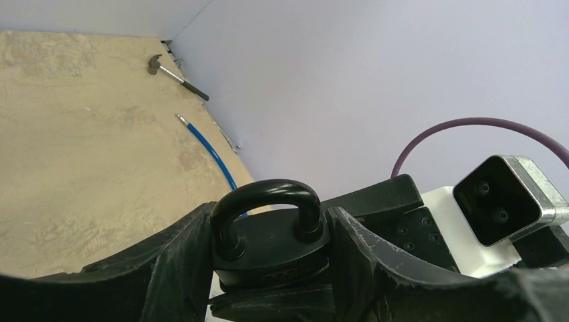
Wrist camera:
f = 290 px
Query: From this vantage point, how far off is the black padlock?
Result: 0.118 m.
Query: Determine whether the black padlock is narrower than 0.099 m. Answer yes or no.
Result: Yes
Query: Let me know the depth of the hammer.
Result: 0.643 m.
